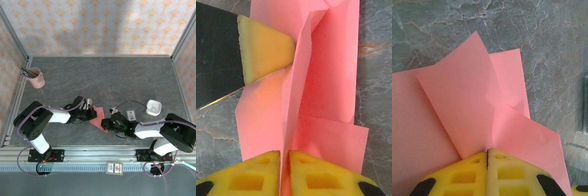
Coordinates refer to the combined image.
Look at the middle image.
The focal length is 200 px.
Operator: tcp to the paper at column 329, row 64 along the approach axis, how far
[millimeters] No need to be exact. Leave out the unit.
Robot: 34
Operator: Would the gripper have to move left or right to meet the paper at column 329, row 64?
Robot: right
Operator: In the gripper frame, how far must I translate up or down so I'm aligned with the paper at column 329, row 64? [millimeters] No need to be exact.
Robot: 34 up
